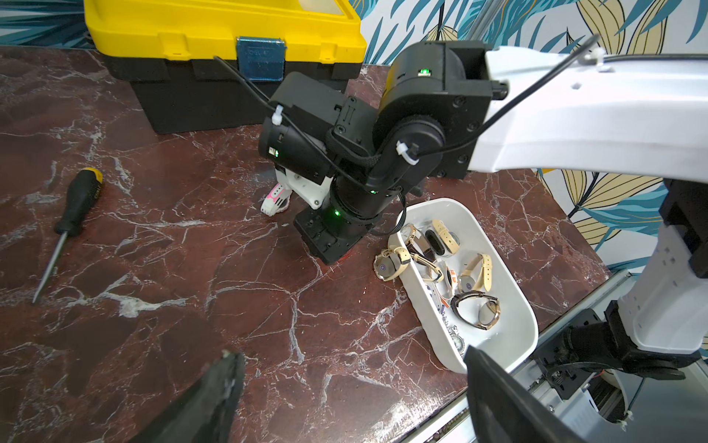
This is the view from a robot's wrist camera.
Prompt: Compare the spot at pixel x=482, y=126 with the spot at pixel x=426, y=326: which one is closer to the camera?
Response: The spot at pixel x=482, y=126 is nearer the lens.

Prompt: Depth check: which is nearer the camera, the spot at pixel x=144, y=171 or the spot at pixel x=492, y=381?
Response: The spot at pixel x=492, y=381.

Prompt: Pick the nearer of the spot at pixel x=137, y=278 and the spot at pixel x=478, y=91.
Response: Pretty sure it's the spot at pixel x=478, y=91.

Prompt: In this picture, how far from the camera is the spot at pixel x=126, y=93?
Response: It's 41.8 centimetres away.

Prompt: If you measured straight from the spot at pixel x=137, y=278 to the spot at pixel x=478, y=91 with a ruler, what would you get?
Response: Approximately 39.4 centimetres.

